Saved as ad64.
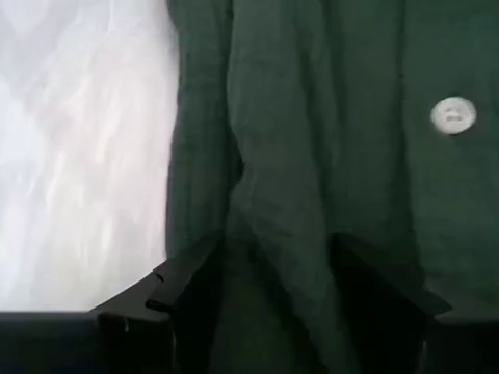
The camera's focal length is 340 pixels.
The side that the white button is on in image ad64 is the right.
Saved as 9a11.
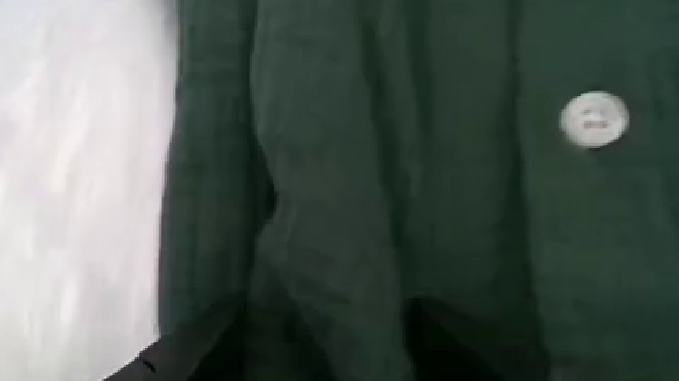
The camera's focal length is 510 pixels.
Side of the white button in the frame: right.
